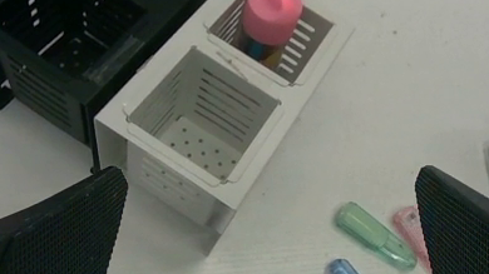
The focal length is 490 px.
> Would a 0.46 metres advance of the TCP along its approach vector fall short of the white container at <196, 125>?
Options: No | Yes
No
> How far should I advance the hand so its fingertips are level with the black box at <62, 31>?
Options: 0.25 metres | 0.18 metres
0.25 metres
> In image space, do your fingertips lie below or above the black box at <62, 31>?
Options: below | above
below
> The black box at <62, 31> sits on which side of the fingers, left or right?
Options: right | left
left
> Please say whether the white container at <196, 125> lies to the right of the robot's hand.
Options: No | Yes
No
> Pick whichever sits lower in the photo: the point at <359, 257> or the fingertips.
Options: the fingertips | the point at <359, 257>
the point at <359, 257>
